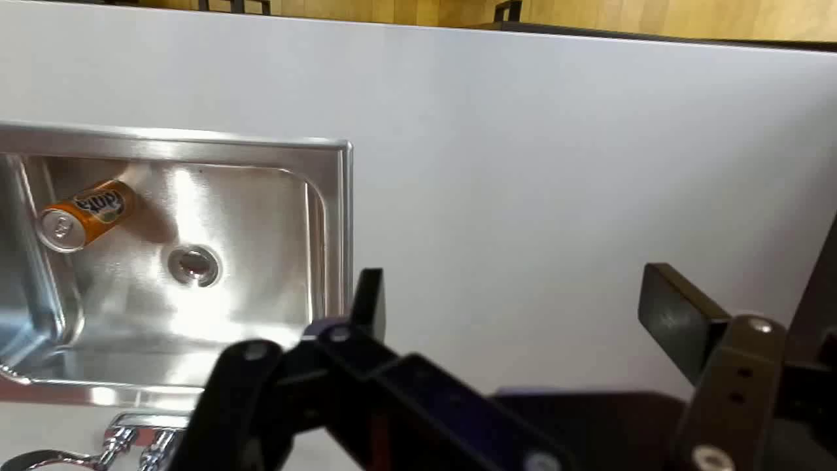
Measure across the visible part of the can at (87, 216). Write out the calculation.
True size ≈ 5.6 cm
Opposite edges: (77, 194), (97, 238)
Size in the image = √((97 - 77)² + (238 - 194)²) = 48 px
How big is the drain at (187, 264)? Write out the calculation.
True size ≈ 6.9 cm
Opposite edges: (168, 262), (218, 269)
Size in the image = √((218 - 168)² + (269 - 262)²) = 50 px
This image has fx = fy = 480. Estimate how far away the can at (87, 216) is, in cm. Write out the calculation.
Distance from the camera = focal length × true size / size in the image = 480 × 5.6 / 48 = 56.0 cm
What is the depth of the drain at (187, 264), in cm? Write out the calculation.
Distance from the camera = focal length × true size / size in the image = 480 × 6.9 / 50 = 66.2 cm
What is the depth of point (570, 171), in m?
0.500
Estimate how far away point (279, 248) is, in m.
0.652
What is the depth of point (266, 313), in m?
0.695
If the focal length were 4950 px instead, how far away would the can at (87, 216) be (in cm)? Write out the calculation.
Distance from the camera = focal length × true size / size in the image = 4950 × 5.6 / 48 = 577.5 cm
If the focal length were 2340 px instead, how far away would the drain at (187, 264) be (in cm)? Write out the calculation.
Distance from the camera = focal length × true size / size in the image = 2340 × 6.9 / 50 = 322.9 cm
